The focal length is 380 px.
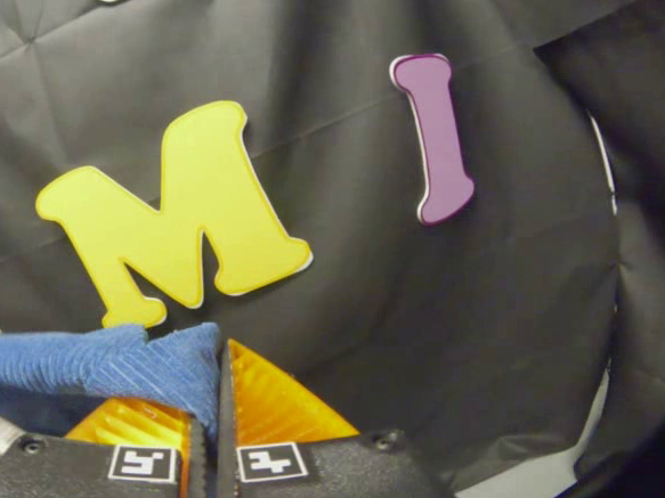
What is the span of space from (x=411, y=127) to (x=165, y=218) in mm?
396

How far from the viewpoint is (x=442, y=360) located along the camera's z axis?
658 mm

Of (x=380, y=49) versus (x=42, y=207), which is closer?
(x=42, y=207)

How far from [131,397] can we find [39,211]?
48.3 cm

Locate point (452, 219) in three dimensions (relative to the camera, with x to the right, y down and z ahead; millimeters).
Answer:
(201, -48, 588)

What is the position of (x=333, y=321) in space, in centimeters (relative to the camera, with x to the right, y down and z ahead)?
(0.7, 12.3, 54.4)

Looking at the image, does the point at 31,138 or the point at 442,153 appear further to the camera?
the point at 442,153

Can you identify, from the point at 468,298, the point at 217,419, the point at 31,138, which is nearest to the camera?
the point at 217,419

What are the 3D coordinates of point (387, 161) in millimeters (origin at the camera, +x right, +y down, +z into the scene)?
(86, -141, 528)

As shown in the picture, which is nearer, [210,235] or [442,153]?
[210,235]

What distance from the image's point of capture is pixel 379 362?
621 millimetres

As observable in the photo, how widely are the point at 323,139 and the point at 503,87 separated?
0.394 meters

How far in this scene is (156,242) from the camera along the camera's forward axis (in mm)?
444

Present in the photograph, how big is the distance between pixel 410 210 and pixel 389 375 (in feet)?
1.083

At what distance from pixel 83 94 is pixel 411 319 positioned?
2.165ft

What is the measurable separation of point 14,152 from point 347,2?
0.618 metres

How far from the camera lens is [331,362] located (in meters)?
0.575

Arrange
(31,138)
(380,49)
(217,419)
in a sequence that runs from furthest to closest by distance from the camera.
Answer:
1. (380,49)
2. (31,138)
3. (217,419)

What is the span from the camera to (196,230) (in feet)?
1.487

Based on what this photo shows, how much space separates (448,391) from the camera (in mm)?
692

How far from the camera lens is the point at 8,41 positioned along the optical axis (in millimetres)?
341

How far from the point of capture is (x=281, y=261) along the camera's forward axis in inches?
19.08

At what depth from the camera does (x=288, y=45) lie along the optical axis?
46.6 cm
